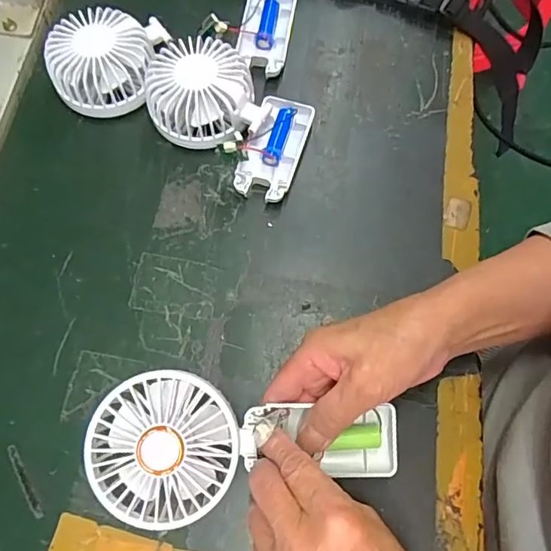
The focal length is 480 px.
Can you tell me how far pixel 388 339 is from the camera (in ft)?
0.899

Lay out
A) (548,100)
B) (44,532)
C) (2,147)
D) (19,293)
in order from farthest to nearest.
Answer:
(548,100), (2,147), (19,293), (44,532)

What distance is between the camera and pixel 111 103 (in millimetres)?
399

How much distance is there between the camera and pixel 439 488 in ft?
1.040

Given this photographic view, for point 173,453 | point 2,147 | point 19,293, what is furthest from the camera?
point 2,147

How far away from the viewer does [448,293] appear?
0.289 m

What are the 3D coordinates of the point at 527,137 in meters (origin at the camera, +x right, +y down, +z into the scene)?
(0.640, -0.351, 1.229)

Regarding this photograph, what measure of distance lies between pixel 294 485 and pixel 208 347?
129 mm

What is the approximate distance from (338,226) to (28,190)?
25.1 centimetres

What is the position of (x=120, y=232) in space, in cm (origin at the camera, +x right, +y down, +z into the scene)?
(-12.1, -3.3, 37.9)

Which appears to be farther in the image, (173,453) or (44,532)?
(44,532)

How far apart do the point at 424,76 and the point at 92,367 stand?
14.56 inches

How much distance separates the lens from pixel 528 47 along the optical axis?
48.5 centimetres

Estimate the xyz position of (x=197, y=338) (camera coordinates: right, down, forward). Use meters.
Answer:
(-0.057, 0.046, 0.351)

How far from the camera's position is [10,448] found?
0.324 m

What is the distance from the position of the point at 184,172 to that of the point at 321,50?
0.173 meters

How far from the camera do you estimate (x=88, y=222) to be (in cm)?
38.2

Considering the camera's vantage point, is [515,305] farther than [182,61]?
No

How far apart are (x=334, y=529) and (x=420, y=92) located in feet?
1.185

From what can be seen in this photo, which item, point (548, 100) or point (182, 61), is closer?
point (182, 61)

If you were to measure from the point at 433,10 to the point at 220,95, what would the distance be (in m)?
0.224

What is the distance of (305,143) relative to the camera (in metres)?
0.402

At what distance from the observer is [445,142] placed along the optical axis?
0.414 meters
